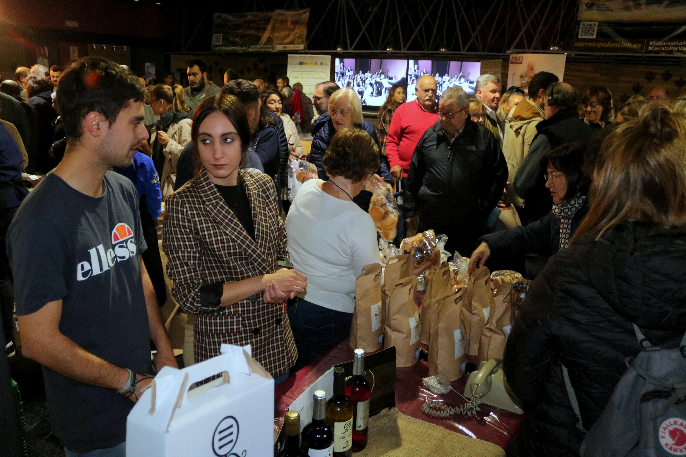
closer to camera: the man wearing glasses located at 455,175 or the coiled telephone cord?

the coiled telephone cord

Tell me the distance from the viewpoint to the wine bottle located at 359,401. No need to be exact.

About 6ft from the camera.

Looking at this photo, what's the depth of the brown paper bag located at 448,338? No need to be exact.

Close to 7ft.

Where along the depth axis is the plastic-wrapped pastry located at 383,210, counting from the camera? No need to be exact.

About 11ft from the camera.

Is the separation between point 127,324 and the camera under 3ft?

no

